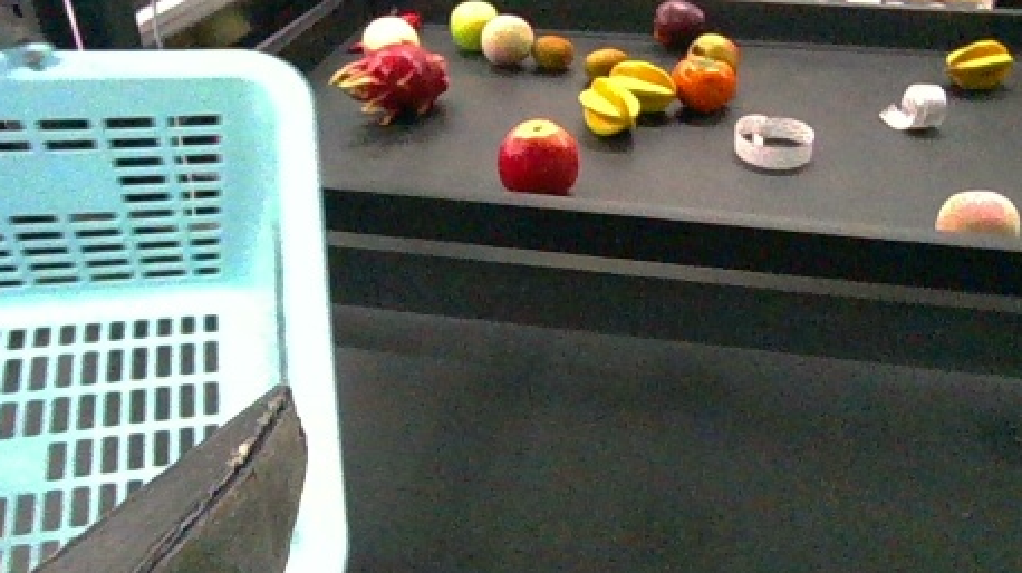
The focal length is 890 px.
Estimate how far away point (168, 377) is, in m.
0.54
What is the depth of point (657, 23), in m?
1.41
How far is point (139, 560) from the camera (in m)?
0.07
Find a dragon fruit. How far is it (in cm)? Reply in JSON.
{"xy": [389, 79], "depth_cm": 115.0}
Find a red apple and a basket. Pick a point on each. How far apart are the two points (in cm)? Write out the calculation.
Red apple: at (536, 154), depth ≈ 100.2 cm
Basket: at (63, 333), depth ≈ 52.1 cm
Gap across the image ≈ 29.1 cm
Depth gap = 100.2 − 52.1 = 48.1 cm
Straight-line distance = √(gap across the image² + depth gap²) = √(29.1² + 48.1²) = 56.2 cm
